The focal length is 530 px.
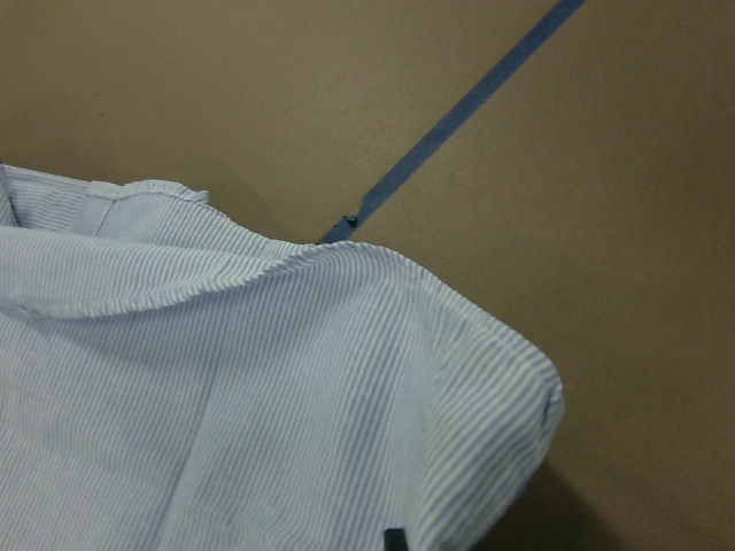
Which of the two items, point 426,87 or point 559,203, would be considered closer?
point 559,203

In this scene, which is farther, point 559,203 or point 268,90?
point 268,90

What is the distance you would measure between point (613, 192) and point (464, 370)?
102 mm

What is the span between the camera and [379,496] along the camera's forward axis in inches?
7.01

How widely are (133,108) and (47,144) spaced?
2.55 inches

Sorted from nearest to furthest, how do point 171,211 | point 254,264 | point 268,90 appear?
1. point 254,264
2. point 171,211
3. point 268,90

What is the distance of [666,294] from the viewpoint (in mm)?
192

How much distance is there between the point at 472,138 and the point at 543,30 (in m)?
0.065

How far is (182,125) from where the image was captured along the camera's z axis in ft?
1.000

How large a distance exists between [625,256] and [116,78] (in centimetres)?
31.6

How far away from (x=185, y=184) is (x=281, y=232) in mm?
71

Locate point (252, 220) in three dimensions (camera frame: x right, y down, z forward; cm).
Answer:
(-5.8, -2.6, 26.4)

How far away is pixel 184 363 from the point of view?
22.5cm

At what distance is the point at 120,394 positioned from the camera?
0.750 ft

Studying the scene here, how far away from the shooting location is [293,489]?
0.193 meters

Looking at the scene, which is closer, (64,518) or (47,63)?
(64,518)

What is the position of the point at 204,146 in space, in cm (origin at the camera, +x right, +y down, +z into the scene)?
(-9.0, -7.0, 29.3)

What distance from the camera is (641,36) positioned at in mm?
234

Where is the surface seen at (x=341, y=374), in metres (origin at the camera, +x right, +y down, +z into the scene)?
(-0.010, 0.037, 0.195)

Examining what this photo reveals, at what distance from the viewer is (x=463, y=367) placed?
169 mm

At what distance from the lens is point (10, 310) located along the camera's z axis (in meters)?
0.256

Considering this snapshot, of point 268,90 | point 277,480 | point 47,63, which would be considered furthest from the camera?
point 47,63

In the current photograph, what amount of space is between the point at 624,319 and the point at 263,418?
0.461 feet
